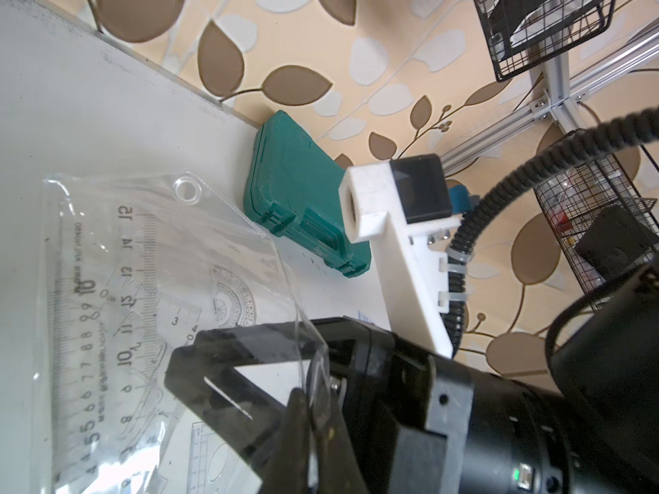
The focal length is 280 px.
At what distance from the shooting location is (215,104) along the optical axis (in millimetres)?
430

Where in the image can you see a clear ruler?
(90, 364)

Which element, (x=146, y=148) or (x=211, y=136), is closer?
(x=146, y=148)

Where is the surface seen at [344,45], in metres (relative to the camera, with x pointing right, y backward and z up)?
(0.022, -0.419, 0.286)

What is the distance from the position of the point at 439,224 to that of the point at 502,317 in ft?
1.99

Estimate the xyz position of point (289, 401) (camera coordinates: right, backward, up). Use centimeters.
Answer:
(-1.3, -8.6, -4.6)

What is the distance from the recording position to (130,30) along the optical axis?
33.3 cm

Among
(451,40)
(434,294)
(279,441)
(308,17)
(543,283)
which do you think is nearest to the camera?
(279,441)

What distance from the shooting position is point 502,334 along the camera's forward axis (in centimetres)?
61.8

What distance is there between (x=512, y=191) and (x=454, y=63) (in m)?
0.50

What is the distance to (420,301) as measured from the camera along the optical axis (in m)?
0.13

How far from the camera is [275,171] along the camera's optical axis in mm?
375

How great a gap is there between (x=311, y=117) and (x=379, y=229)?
44.2 cm

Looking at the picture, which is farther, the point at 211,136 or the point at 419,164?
the point at 211,136

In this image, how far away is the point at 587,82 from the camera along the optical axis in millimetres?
571

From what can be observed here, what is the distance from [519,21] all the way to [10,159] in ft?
1.52

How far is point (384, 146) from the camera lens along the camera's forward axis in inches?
25.43

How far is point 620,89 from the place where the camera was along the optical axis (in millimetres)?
556

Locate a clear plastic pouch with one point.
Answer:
(176, 265)
